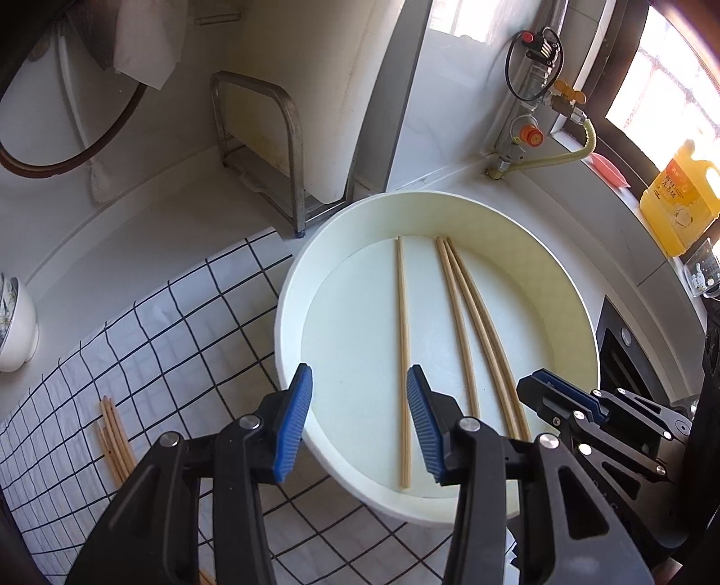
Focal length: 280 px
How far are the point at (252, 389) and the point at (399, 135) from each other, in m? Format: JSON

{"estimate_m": 0.277}

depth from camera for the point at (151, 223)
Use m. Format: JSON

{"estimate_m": 0.297}

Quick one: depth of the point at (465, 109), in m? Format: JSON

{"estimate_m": 0.268}

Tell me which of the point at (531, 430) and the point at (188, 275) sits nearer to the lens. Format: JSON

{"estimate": "point at (531, 430)"}

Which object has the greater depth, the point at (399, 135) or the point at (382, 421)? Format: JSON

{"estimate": "point at (399, 135)"}

